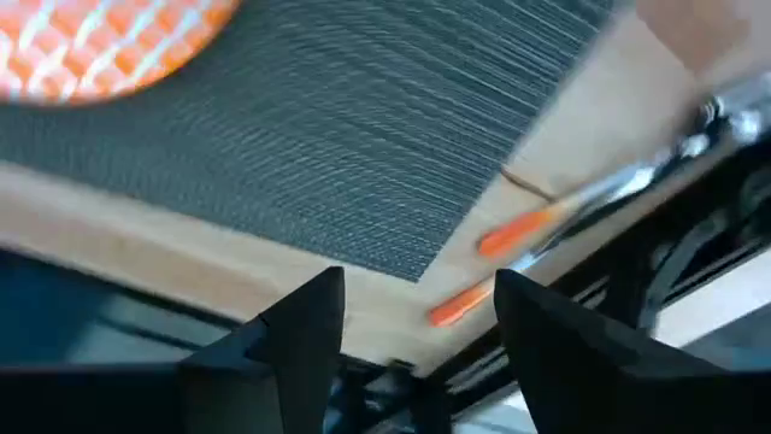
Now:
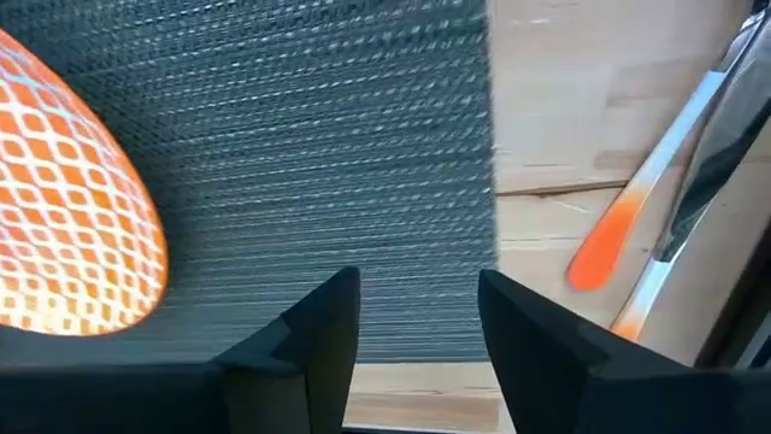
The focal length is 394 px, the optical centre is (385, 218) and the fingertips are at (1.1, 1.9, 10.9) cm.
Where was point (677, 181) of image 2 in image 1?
[572, 215]
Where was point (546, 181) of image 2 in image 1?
[524, 174]
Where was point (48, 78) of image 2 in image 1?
out of view
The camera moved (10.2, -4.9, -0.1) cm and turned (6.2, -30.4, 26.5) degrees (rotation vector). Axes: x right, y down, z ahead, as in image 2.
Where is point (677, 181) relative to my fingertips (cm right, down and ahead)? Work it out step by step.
In image 1: (572, 215)
Lens distortion: small
With the camera's turn undone = (572, 215) rotated by (-6.2, 30.4, -26.5) degrees = (919, 71)
Shift in x = 919 - 677 = 242 px
Pixels from centre = 919 - 385 = 534 px
Depth = (focal length * move right - pixels from centre * move ahead) / shift = (394 * 10.2 - 534 * (-0.1)) / 242 = (4018.8 - (-53.4)) / 242 = 4072.2 / 242 = 16.8 cm
Right of the camera ≈ 12.6 cm
Down from the camera ≈ -1.6 cm
Offset = (right, down, depth) - fingertips = (12.6, -1.6, 16.8) - (1.1, 1.9, 10.9) = (11.5, -3.5, 5.9) cm
Between the fingers? no
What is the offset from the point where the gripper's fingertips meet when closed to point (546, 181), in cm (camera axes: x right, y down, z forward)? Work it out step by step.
In image 1: (524, 174)
Lens distortion: small
With the camera's turn undone = (524, 174) rotated by (-6.2, 30.4, -26.5) degrees = (787, 66)
Shift in x = 787 - 546 = 241 px
Pixels from centre = 787 - 385 = 402 px
Depth = (focal length * move right - pixels from centre * move ahead) / shift = (394 * 10.2 - 402 * (-0.1)) / 241 = (4018.8 - (-40.2)) / 241 = 4059 / 241 = 16.8 cm
Right of the camera = (x - centre x) * depth / focal length = (546 - 385) * 16.8 / 394 = 6.9 cm
Down from the camera = (y - centre y) * depth / focal length = (181 - 218) * 16.8 / 394 = -1.6 cm
Offset = (right, down, depth) - fingertips = (6.9, -1.6, 16.8) - (1.1, 1.9, 10.9) = (5.8, -3.5, 5.9) cm
Between the fingers? no
